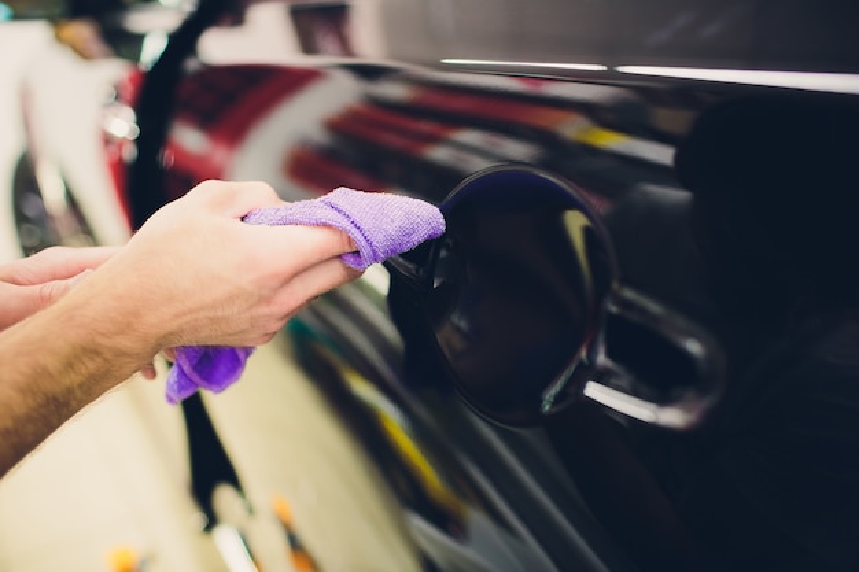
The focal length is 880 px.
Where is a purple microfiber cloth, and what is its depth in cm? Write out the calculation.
Position in the image: (336, 211)
Edge pixels: (166, 387), (410, 198)
Apparent span = sqrt((410 - 166)**2 + (387 - 198)**2) = 309 px
Physical span ~ 20.0 cm
Distance = focal length * physical span / apparent span = 880 * 20.0 / 309 = 57.0 cm
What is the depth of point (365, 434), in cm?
70.9
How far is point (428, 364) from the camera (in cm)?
62.4
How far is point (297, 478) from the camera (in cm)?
82.7
